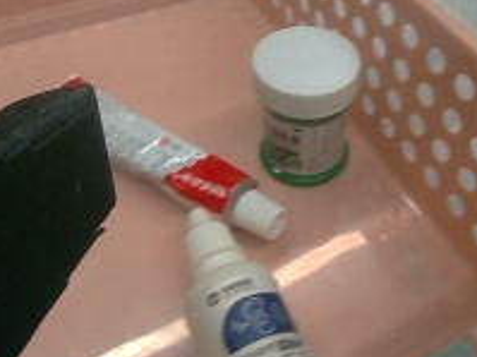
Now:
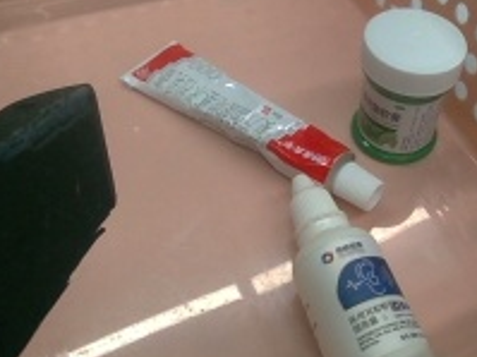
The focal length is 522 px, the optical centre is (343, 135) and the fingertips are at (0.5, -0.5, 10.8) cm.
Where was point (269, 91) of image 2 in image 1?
[172, 121]
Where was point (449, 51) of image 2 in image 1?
[340, 69]
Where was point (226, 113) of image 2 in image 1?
[122, 149]
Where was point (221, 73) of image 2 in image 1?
[120, 105]
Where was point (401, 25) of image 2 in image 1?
[290, 45]
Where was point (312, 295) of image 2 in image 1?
[200, 339]
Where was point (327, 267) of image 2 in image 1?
[212, 309]
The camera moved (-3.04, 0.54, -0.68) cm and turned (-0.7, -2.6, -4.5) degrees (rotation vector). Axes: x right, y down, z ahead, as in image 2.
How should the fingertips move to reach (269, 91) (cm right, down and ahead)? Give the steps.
Match in image 1: (172, 121)
Lens distortion: small
Without the rotation = (172, 121) rotated by (0.7, 2.6, 4.5) degrees = (200, 103)
Disparity in x = 200 − 269 = -69 px
Pixels from centre = 200 − 343 = -143 px
Depth = (focal length × move right − pixels from centre × move ahead) / disparity = (522 × (-3.04) − (-143) × (-0.68)) / (-69) = (-1586.88 − 97.24) / (-69) = -1684.12 / (-69) = 24.4 cm
Right of the camera = (x − centre x) × depth / focal length = (269 − 343) × 24.4 / 522 = -3.5 cm
Down from the camera = (y − centre y) × depth / focal length = (91 − 135) × 24.4 / 522 = -2.1 cm
Offset = (right, down, depth) − fingertips = (-3.5, -2.1, 24.4) − (0.5, -0.5, 10.8) = (-4.0, -1.6, 13.6) cm
Between the fingers? no
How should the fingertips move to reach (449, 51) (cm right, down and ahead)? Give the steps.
Match in image 1: (340, 69)
Lens distortion: small
Without the rotation = (340, 69) rotated by (0.7, 2.6, 4.5) degrees = (369, 63)
Disparity in x = 369 − 449 = -80 px
Pixels from centre = 369 − 343 = 26 px
Depth = (focal length × move right − pixels from centre × move ahead) / disparity = (522 × (-3.04) − 26 × (-0.68)) / (-80) = (-1586.88 − (-17.68)) / (-80) = -1569.2 / (-80) = 19.6 cm
Right of the camera = (x − centre x) × depth / focal length = (449 − 343) × 19.6 / 522 = 4.0 cm
Down from the camera = (y − centre y) × depth / focal length = (51 − 135) × 19.6 / 522 = -3.2 cm
Offset = (right, down, depth) − fingertips = (4.0, -3.2, 19.6) − (0.5, -0.5, 10.8) = (3.5, -2.7, 8.8) cm
Between the fingers? no
